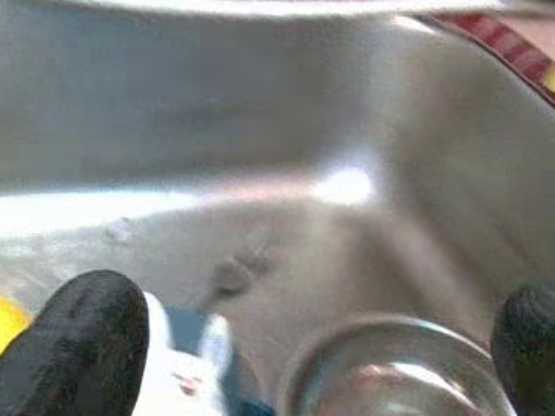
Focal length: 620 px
the spot at (x=349, y=212) to the spot at (x=104, y=9) depth separation: 12.9 cm
depth difference (the spot at (x=119, y=223) farther than the spot at (x=226, y=334)): 11.3 cm
the spot at (x=64, y=268) range from camera: 36.2 cm
